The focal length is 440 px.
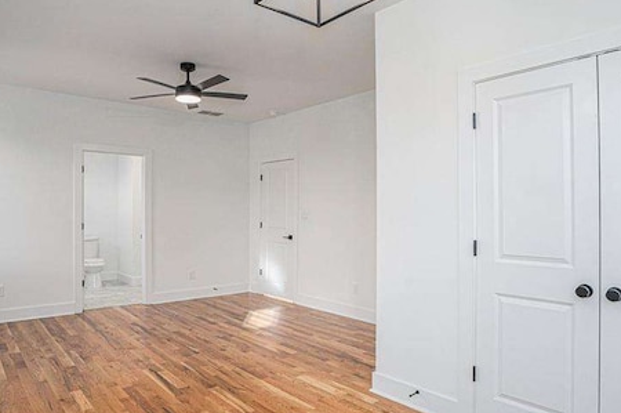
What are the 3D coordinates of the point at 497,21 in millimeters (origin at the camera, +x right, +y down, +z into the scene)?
(1109, -1108, 2727)

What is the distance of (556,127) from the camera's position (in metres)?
2.51

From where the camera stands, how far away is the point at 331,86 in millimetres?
5296

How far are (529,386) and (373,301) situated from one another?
2.93 m

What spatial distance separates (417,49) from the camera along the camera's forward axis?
310cm

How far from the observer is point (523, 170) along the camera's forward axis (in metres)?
2.63

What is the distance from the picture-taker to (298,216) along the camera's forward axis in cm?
645

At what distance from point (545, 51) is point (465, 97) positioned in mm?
481

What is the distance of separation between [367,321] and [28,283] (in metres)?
4.16

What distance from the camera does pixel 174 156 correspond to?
644 centimetres

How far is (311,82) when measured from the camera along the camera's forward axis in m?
5.09

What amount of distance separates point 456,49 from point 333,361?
2710 mm

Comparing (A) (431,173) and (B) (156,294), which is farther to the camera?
(B) (156,294)

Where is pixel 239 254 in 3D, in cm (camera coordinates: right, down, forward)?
(-118, 79, 717)

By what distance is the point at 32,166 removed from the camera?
16.9ft

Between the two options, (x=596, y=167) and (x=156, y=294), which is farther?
(x=156, y=294)

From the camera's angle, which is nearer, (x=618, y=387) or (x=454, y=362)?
(x=618, y=387)

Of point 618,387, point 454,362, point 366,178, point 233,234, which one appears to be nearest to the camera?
point 618,387

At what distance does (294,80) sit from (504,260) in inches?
125

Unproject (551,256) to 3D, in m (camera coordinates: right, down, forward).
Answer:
(1.31, 0.27, 2.54)

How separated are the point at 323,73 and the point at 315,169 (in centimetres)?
172

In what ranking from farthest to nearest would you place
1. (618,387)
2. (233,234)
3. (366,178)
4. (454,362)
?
(233,234), (366,178), (454,362), (618,387)

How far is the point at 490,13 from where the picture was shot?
2.76 meters
